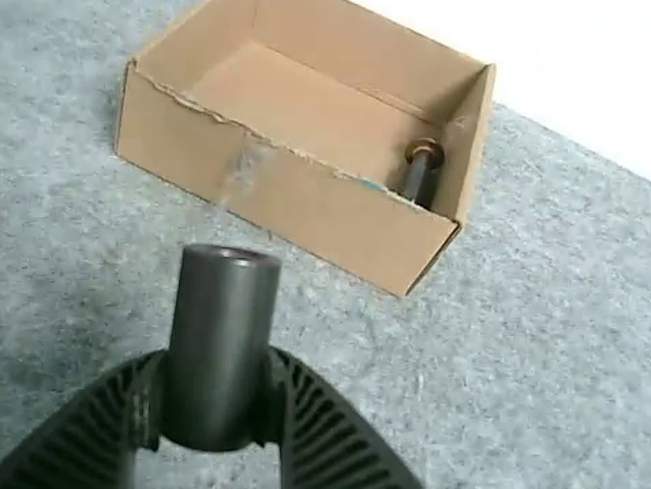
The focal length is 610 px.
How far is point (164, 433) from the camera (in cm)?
11.3
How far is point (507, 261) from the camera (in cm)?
31.2
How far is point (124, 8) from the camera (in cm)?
37.4
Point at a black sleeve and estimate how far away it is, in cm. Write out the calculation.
Position in the image: (223, 316)
Endpoints: (204, 451), (233, 247)
Size in pixels = √((233 - 204)² + (451 - 247)²) = 206 px
Real size ≈ 3.7 cm
Distance = focal length · real size / size in pixels = 610 · 3.7 / 206 = 11.0 cm
